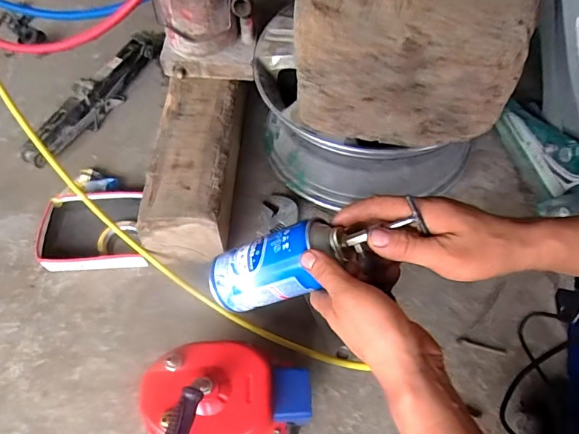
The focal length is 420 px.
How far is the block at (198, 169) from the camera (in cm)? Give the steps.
Opposite edges: (204, 78), (177, 264)
Real size ≈ 36.9 cm
Size in pixels = √((204 - 177)² + (264 - 78)²) = 188 px
Depth = focal length · real size / size in pixels = 420 · 36.9 / 188 = 82.4 cm
